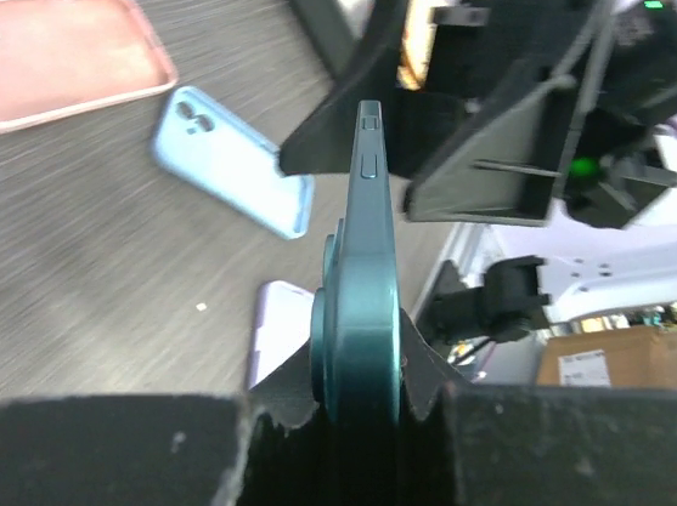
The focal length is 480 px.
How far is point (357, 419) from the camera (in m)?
0.062
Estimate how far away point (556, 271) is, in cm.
52.6
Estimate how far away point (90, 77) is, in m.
0.325
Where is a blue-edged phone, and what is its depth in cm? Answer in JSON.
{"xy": [202, 142], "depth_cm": 38.7}
